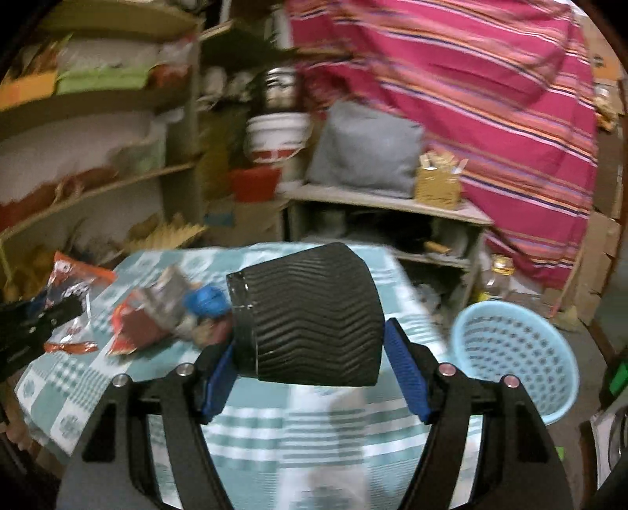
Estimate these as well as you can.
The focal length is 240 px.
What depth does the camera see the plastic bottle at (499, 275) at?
90.3 cm

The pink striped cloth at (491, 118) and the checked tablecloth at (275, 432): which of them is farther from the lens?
The pink striped cloth

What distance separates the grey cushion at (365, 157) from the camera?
84.5 cm

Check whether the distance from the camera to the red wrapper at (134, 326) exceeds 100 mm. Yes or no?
Yes

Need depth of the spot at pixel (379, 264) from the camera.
51.3 cm

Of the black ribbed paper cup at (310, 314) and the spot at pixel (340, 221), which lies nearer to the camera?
The black ribbed paper cup at (310, 314)

